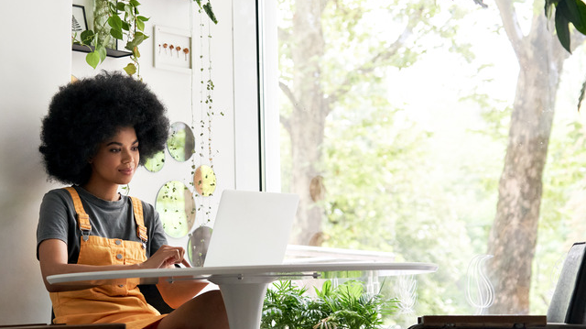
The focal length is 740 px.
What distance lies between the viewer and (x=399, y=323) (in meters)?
4.01

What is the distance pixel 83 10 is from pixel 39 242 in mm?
1263

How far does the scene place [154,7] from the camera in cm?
350

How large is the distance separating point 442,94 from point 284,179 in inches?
40.7

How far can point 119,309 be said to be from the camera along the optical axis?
229cm

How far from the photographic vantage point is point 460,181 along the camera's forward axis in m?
3.99

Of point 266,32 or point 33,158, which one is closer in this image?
point 33,158

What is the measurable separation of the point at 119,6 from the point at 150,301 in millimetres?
1220

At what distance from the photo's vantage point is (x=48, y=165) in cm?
239

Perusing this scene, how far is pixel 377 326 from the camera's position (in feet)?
11.1

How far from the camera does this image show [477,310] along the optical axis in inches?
152

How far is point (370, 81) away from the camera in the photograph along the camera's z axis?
173 inches

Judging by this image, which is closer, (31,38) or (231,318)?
(231,318)

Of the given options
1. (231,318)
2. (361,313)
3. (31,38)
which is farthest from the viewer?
(361,313)

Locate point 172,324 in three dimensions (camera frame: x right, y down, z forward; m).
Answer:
(-0.36, 0.47, 2.18)

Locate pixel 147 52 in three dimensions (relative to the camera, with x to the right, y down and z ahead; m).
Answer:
(-0.68, -0.53, 3.46)

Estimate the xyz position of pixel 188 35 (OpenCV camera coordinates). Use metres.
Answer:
(-0.52, -0.64, 3.66)

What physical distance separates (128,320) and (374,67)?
8.32 ft

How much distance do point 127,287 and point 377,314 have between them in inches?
62.8

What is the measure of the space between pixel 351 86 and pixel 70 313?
2.64 metres

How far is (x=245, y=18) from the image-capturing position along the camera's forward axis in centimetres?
402

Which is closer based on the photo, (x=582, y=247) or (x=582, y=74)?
(x=582, y=247)

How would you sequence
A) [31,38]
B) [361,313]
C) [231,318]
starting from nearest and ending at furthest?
[231,318] → [31,38] → [361,313]
